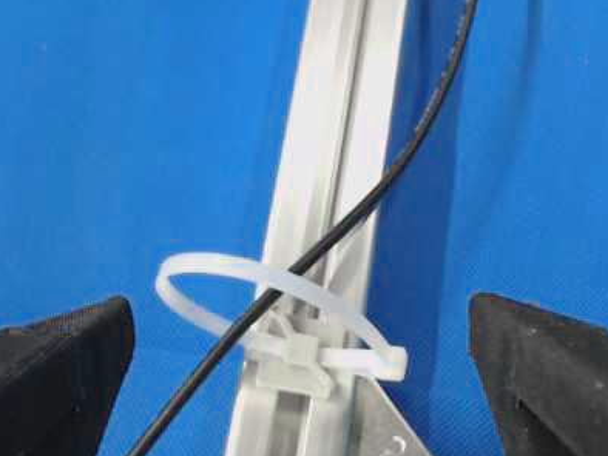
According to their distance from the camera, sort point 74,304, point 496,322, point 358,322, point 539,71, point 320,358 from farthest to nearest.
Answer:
point 539,71 → point 74,304 → point 320,358 → point 358,322 → point 496,322

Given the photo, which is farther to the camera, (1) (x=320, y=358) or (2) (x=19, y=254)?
(2) (x=19, y=254)

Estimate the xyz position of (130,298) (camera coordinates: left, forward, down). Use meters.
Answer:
(0.051, 0.296, 0.021)

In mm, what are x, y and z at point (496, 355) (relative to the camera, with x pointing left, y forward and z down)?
(-28, 143, 18)

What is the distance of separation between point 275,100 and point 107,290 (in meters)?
0.08

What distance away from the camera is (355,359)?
0.25 metres

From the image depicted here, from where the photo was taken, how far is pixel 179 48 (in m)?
0.34

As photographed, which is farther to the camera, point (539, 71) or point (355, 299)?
point (539, 71)

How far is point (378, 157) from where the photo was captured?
28.5 cm

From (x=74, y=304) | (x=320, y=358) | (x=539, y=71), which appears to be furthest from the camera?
(x=539, y=71)

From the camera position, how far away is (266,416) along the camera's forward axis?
0.827 ft

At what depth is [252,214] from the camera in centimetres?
31.0

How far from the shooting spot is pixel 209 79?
33.2 centimetres

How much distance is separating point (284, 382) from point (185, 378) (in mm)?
43

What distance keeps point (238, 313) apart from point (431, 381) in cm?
6.0

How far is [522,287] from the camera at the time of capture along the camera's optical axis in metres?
0.30

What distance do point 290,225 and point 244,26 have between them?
0.10 m

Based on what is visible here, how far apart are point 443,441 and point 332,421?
0.04 metres

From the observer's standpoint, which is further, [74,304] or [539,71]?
[539,71]

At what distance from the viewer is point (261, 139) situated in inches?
12.67

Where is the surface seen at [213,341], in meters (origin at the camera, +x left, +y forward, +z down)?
(0.026, 0.291, 0.033)

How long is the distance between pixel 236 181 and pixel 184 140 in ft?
0.07

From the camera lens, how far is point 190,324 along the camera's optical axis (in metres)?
0.29
